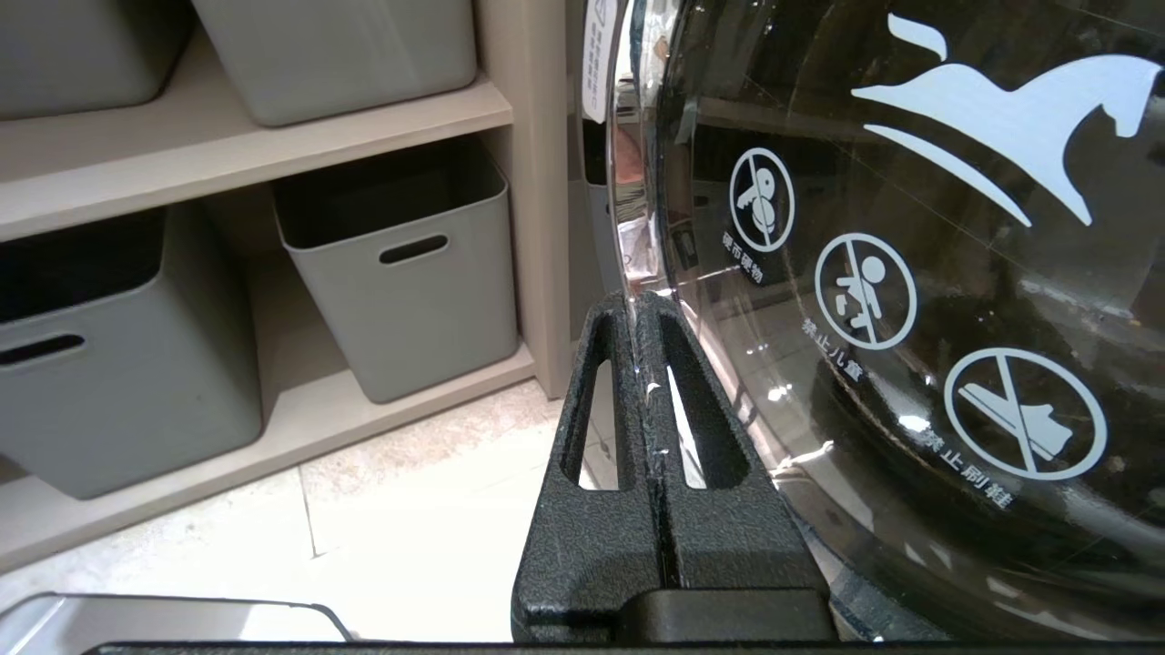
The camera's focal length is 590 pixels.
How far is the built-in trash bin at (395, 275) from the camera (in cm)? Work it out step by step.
True size ≈ 23.3 cm
Edges: (313, 295), (509, 249)
Size in the image = √((509 - 313)² + (295 - 249)²) = 201 px
Depth = focal length × true size / size in the image = 590 × 23.3 / 201 = 68.4 cm
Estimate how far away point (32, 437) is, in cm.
63.2
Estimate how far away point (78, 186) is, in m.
0.506
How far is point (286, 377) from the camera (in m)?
0.867
